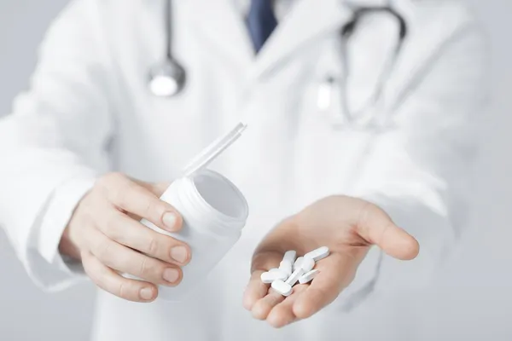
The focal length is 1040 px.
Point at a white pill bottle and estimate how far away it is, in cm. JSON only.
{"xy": [204, 225], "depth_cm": 81.3}
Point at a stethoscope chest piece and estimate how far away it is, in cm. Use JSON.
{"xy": [166, 78], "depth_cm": 110.8}
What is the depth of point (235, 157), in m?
1.12
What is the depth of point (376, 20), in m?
1.14
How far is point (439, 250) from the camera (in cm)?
99.5
